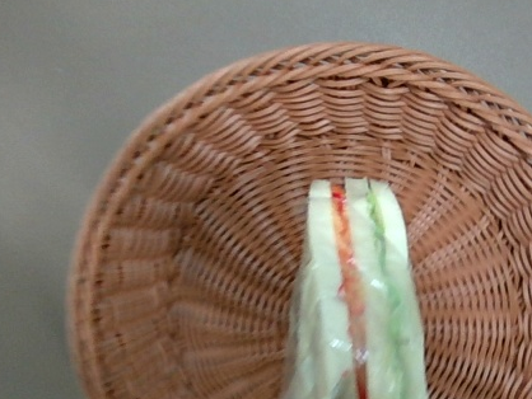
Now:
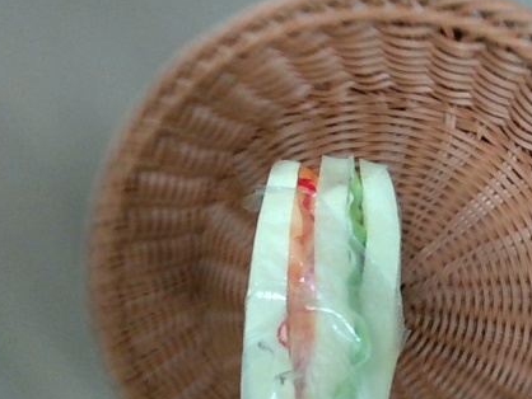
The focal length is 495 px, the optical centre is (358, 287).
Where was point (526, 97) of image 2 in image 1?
[446, 127]
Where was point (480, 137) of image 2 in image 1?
[413, 164]
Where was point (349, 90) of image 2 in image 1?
[295, 137]
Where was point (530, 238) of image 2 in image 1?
[468, 244]
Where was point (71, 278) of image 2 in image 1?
[41, 344]
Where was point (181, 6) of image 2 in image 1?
[131, 79]
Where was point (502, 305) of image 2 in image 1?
[454, 305]
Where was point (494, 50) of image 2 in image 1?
[415, 92]
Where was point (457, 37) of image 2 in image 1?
[384, 85]
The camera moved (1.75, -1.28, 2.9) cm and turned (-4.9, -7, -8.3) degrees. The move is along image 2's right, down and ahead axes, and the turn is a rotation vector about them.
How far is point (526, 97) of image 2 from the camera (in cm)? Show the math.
Same point in image 1: (446, 127)
Lens distortion: small
Corrected for the turn = (446, 127) rotated by (4.9, 7, 8.3) degrees = (541, 93)
Shift in x = 541 - 526 = 15 px
Pixels from centre = 541 - 358 = 183 px
Depth = (focal length · move right - pixels from centre · move ahead) / shift = (495 · 1.75 - 183 · 2.9) / 15 = (866.25 - 530.7) / 15 = 335.55 / 15 = 22.4 cm
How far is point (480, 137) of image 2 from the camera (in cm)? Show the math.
Same point in image 1: (413, 164)
Lens distortion: small
Corrected for the turn = (413, 164) rotated by (4.9, 7, 8.3) degrees = (499, 129)
Shift in x = 499 - 480 = 19 px
Pixels from centre = 499 - 358 = 141 px
Depth = (focal length · move right - pixels from centre · move ahead) / shift = (495 · 1.75 - 141 · 2.9) / 19 = (866.25 - 408.9) / 19 = 457.35 / 19 = 24.1 cm
